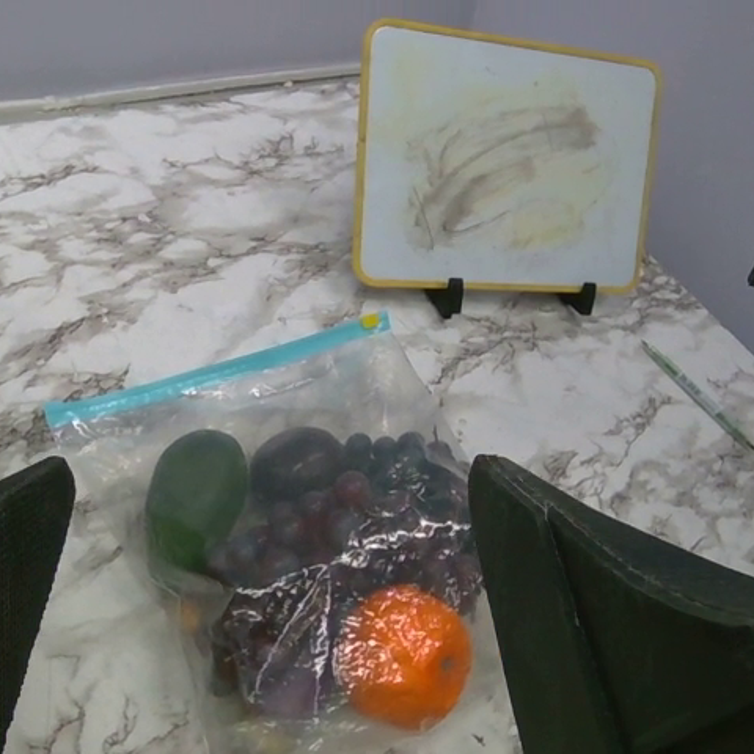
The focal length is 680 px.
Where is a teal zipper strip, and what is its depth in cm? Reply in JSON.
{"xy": [68, 412], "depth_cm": 44.3}
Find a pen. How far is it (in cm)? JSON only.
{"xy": [669, 368], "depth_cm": 65.2}
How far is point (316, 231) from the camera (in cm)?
62.9
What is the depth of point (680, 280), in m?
0.78
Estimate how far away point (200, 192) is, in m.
0.62
